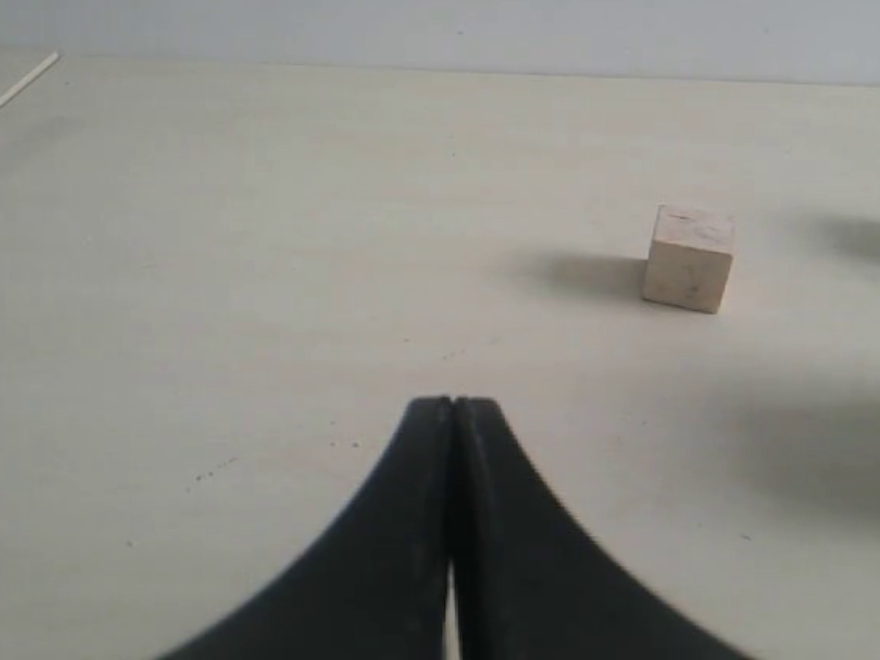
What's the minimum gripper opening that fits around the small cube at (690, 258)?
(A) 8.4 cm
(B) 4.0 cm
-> (B) 4.0 cm
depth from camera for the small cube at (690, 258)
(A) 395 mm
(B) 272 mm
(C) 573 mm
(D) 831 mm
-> (A) 395 mm
